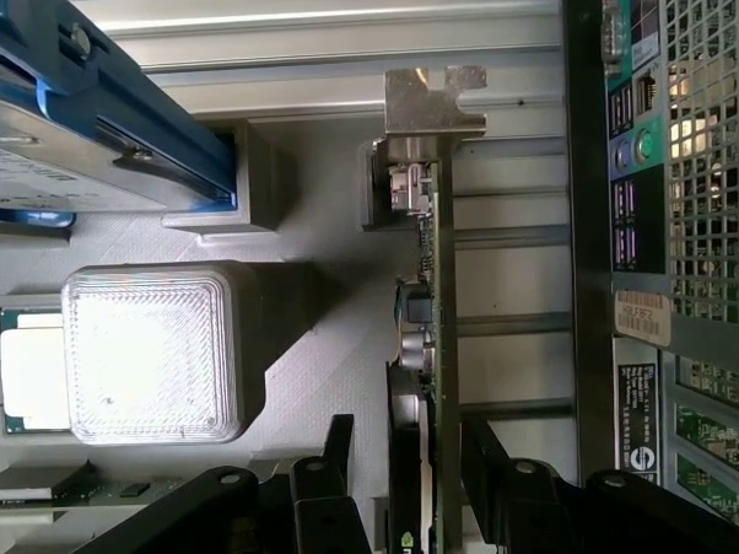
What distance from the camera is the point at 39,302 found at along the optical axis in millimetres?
203

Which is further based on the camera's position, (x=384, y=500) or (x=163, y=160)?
(x=384, y=500)

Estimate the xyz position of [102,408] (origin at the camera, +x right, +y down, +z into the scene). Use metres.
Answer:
(-0.041, 0.020, 0.073)

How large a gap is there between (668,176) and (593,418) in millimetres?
103

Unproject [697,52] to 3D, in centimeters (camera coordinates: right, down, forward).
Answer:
(9.7, -6.6, 14.2)

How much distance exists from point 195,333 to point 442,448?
0.089m

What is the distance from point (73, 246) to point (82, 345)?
168 millimetres

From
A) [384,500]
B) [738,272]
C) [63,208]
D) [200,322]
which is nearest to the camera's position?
[200,322]

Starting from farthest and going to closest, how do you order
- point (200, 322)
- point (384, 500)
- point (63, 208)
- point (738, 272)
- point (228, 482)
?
point (384, 500) → point (63, 208) → point (738, 272) → point (228, 482) → point (200, 322)

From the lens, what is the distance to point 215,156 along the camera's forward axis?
0.160 metres

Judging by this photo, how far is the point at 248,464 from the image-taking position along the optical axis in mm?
212

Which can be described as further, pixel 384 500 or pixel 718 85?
pixel 384 500

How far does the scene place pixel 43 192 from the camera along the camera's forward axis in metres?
0.160

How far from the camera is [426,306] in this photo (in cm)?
13.9

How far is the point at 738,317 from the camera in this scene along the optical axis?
0.128 meters

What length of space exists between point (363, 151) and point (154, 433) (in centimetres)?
12.4

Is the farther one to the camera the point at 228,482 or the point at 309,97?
the point at 309,97

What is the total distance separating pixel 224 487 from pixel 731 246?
5.64 inches

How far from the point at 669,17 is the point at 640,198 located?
0.058m

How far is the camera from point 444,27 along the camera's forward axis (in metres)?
0.215

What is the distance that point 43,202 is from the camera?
17.8 cm

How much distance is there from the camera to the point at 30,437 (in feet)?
0.665

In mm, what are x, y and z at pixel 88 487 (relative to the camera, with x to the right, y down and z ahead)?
(-121, 91, 205)
